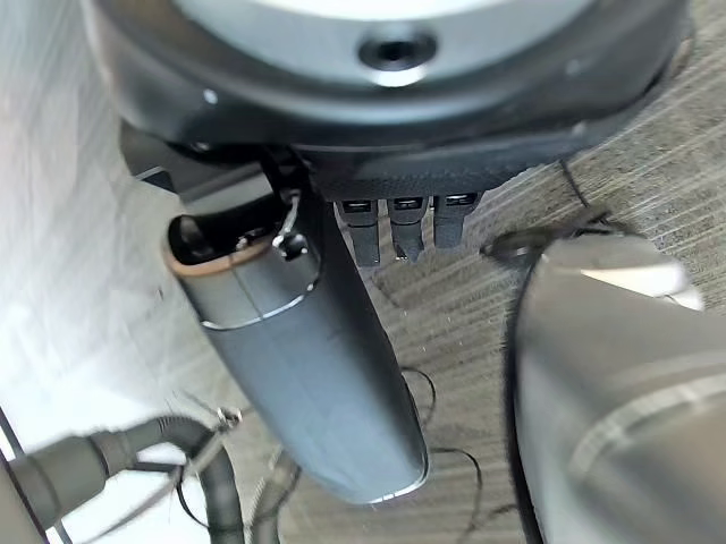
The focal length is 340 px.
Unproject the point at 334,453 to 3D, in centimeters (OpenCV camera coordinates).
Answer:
(-0.7, 4.4, 8.9)

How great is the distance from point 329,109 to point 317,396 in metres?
0.059

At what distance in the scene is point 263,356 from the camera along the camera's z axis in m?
0.071

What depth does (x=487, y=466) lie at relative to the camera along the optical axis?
0.726 metres

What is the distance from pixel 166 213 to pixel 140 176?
1.157 meters

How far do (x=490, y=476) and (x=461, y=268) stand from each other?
45.2 cm

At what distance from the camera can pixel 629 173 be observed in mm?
510

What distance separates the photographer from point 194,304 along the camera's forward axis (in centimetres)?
6.6

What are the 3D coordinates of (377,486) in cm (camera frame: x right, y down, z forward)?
(0.5, 5.7, 9.7)

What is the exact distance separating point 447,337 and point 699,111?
0.512 m

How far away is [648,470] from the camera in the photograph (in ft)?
0.511

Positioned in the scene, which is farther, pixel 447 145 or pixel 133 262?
pixel 133 262

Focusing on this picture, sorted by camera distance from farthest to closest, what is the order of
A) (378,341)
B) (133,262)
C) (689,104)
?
(133,262), (689,104), (378,341)

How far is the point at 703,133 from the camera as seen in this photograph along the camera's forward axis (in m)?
0.463

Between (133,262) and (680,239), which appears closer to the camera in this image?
(680,239)

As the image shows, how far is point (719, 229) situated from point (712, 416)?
0.496m

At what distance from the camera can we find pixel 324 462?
0.298 ft

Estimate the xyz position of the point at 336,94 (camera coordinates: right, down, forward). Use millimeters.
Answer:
(-3, -26, 46)

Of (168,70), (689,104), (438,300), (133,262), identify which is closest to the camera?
(168,70)

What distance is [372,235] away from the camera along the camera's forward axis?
0.498 feet

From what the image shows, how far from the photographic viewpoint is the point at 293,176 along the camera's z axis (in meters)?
0.064

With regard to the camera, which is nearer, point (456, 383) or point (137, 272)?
point (456, 383)

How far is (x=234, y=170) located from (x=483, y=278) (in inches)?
25.13
